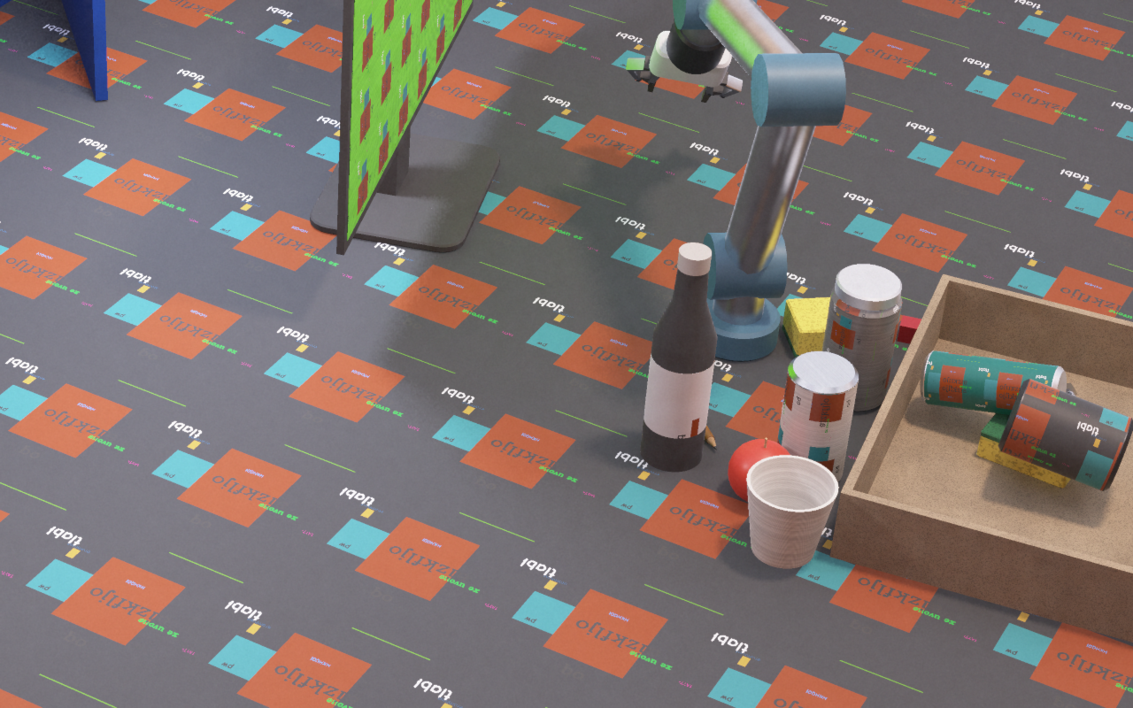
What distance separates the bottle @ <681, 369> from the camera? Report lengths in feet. 8.0 feet
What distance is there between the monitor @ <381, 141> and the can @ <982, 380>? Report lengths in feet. 2.1 feet
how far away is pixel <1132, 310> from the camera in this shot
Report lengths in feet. 9.2 feet
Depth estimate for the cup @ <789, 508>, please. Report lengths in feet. 8.0 feet
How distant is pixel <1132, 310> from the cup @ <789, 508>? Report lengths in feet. 1.9 feet
